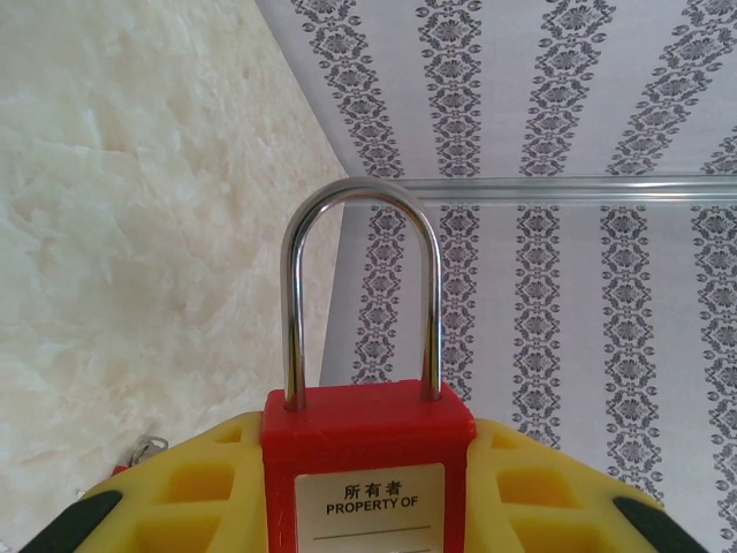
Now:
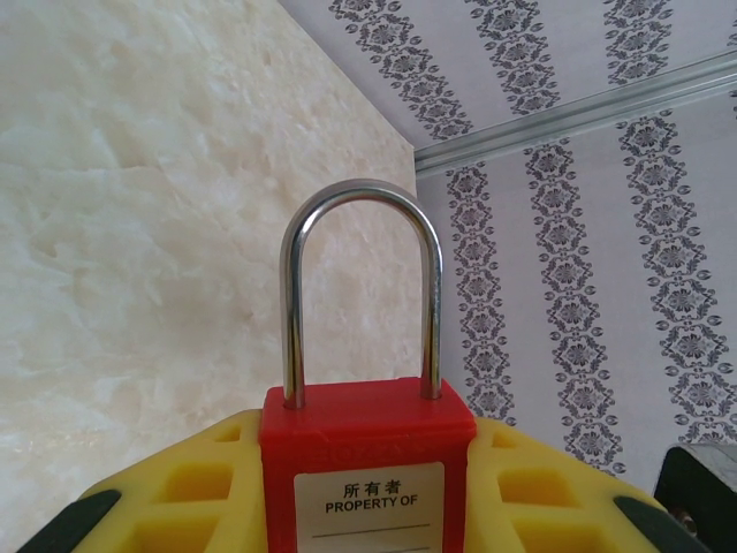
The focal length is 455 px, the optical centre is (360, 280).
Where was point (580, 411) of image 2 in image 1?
hidden
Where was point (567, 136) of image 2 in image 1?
[478, 205]
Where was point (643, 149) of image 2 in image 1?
[532, 232]
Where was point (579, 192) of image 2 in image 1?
[478, 255]
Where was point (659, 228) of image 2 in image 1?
[531, 300]
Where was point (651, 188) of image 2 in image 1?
[532, 265]
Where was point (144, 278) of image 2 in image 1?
[102, 256]
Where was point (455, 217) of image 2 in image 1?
[371, 249]
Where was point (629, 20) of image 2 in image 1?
[543, 130]
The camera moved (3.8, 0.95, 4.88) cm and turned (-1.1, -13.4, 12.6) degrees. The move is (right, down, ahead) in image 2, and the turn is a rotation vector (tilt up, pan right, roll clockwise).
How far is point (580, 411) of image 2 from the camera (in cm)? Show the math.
In image 1: hidden, so can't triangulate
Depth by eye ~ 62.3 cm
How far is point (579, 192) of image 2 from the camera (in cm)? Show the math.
In image 1: (478, 255)
Lens distortion: small
Without the rotation = (478, 255) rotated by (1.1, 13.4, -12.6) degrees = (590, 204)
Parallax in y = 204 - 192 = 12 px
Pixels from centre = 204 - 280 = -76 px
Depth = (focal length * move down - pixels from centre * move ahead) / parallax = (455 * 0.95 - (-76) * 4.88) / 12 = (432.25 - (-370.88)) / 12 = 803.13 / 12 = 66.9 cm
